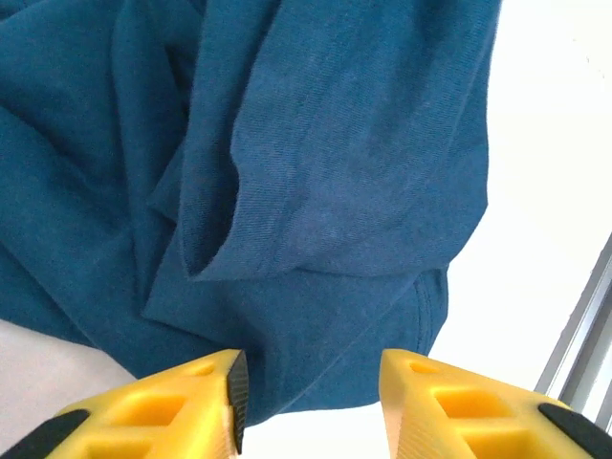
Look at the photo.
distance camera to the surface at (392,208):
140 mm
distance from camera to the surface at (222,307):
156 mm
depth separation the surface at (482,106) to the surface at (494,204):
108 mm
Euclidean distance the surface at (222,307) to the surface at (140,123):
88 mm
the surface at (482,106) ↔ the surface at (458,283) distance:
116 mm
3D dist the surface at (392,208) to the surface at (494,204):
152 mm
the surface at (458,283) depth (from camera):
228 mm
